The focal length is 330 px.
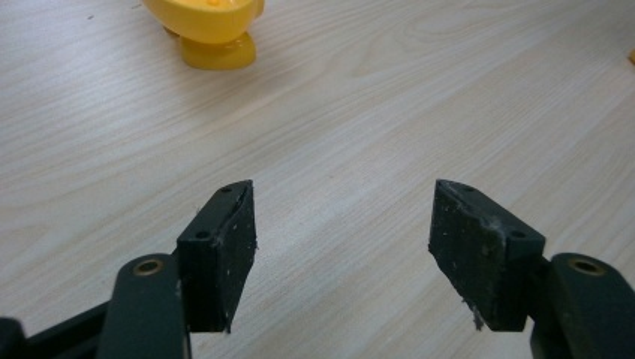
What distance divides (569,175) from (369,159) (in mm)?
153

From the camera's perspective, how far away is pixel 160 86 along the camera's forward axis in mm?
238

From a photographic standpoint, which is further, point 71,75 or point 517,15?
point 517,15

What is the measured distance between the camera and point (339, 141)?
0.231 meters

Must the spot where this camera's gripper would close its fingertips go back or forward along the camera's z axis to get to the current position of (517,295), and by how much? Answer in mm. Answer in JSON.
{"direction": "back", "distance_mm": 42}

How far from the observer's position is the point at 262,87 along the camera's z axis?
25.1cm

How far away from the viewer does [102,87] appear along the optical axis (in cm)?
23.0

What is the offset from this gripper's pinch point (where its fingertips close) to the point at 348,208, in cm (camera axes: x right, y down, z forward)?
(0.9, 1.2, 9.0)

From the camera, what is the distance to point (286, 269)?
0.580ft

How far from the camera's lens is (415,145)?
0.782ft

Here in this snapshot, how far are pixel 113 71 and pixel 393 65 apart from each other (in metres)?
0.224

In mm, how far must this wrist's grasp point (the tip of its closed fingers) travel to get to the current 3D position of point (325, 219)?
86

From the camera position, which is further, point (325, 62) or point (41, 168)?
point (325, 62)

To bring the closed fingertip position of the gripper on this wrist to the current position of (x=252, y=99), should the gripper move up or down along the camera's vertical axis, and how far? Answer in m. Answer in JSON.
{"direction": "up", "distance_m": 0.066}

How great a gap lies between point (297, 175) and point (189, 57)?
0.416 feet

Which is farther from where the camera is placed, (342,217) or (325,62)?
(325,62)

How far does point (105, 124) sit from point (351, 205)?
0.556 ft

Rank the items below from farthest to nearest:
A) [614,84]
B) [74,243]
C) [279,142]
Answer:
[614,84]
[279,142]
[74,243]

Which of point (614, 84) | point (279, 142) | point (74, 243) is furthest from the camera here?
point (614, 84)

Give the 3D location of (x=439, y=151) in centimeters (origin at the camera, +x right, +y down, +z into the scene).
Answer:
(9.1, -2.0, 23.8)

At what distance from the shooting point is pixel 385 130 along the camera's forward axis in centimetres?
24.2

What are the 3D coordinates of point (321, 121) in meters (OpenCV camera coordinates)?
(0.004, -0.042, 0.239)

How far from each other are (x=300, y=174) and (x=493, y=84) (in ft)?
0.670

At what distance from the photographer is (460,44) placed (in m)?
0.317

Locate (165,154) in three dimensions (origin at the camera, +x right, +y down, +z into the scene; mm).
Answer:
(-96, -15, 206)

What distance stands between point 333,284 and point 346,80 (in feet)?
0.545

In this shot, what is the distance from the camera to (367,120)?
246 mm
